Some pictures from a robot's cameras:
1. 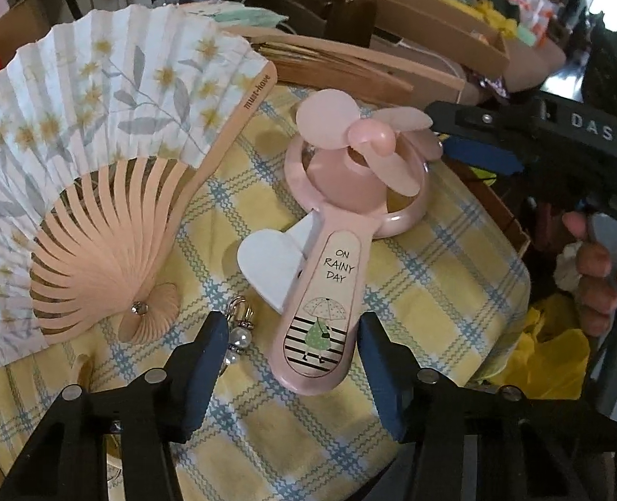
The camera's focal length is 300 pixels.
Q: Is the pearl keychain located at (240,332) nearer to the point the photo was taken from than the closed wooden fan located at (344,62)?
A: Yes.
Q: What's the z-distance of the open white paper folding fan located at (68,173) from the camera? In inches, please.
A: 4.1 inches.
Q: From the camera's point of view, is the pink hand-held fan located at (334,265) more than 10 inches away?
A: No.
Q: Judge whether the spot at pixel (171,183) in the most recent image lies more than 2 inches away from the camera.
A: Yes.
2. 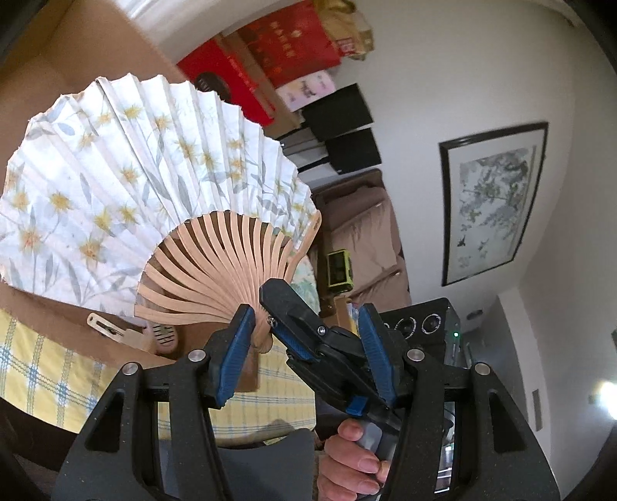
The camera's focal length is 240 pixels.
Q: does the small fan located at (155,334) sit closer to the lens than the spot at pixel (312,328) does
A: No.
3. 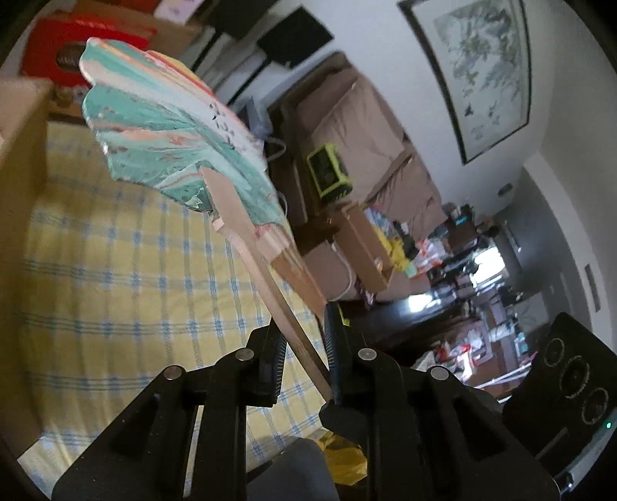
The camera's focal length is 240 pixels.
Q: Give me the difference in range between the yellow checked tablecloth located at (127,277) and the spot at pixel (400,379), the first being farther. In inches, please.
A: 4.4 inches.
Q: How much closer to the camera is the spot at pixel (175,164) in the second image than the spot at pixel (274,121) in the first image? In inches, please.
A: 2.9 inches.
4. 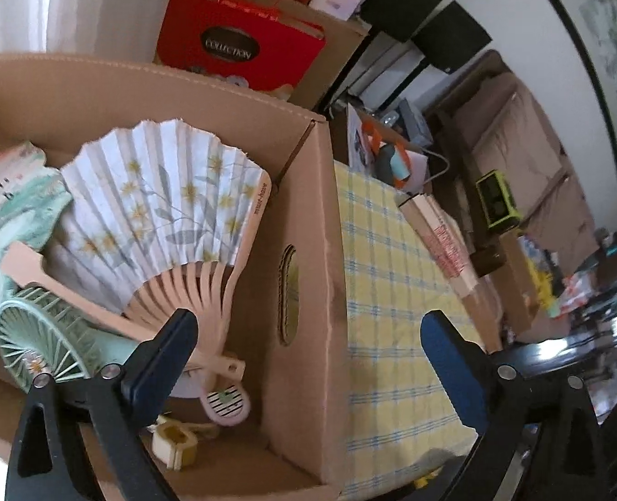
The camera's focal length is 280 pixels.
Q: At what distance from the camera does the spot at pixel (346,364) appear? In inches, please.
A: 4.7 inches.
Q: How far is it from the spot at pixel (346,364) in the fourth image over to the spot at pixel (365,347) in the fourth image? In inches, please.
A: 6.2 inches.
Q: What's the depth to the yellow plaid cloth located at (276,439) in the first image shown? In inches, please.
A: 4.4 inches.
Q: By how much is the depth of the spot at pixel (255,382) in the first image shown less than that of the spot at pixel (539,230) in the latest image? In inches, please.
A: 39.1 inches.
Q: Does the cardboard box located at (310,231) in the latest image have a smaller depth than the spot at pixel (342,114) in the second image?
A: Yes.
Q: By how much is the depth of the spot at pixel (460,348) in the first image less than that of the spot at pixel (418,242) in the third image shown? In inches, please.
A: 54.2 inches.
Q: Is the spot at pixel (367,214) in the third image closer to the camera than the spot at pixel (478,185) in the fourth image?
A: No.
